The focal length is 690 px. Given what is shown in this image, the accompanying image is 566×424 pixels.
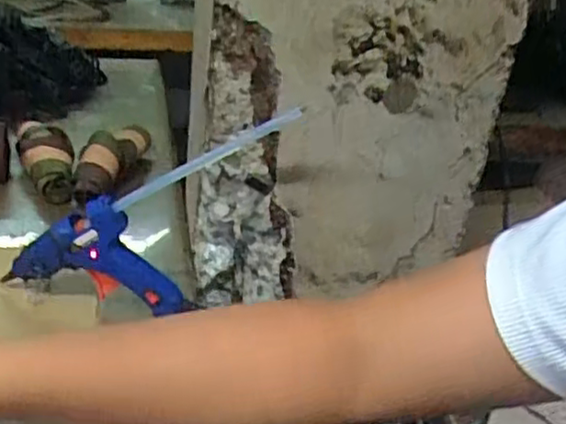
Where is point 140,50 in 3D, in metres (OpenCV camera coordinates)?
(-0.251, -0.283, 1.194)

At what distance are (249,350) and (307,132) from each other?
18.6 centimetres

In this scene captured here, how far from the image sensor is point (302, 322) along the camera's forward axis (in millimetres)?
355

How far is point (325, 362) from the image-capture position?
0.345 meters

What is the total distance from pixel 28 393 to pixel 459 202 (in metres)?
0.347

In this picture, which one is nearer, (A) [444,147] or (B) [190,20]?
(A) [444,147]

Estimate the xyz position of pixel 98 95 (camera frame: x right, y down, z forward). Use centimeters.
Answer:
(-26.5, -16.7, 97.4)

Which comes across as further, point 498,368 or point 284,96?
point 284,96

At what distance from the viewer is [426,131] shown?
19.48 inches

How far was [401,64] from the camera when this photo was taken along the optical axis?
1.532 ft

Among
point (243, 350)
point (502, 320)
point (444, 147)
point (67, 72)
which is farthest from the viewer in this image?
point (67, 72)

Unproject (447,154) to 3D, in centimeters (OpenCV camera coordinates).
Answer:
(12.0, -4.2, 51.0)

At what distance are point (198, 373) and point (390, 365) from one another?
0.313ft

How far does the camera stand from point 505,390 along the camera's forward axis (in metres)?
0.335

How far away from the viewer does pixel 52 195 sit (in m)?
0.660

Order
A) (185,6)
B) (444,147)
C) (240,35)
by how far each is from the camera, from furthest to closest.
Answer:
(185,6), (444,147), (240,35)

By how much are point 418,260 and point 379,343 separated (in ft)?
0.720

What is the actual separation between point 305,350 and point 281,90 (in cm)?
19.6

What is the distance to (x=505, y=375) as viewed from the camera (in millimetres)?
330

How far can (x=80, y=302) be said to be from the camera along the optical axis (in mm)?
541

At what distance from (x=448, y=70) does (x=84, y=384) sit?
0.313 m

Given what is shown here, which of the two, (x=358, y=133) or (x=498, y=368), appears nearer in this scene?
(x=498, y=368)

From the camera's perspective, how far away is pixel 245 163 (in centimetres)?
49.4
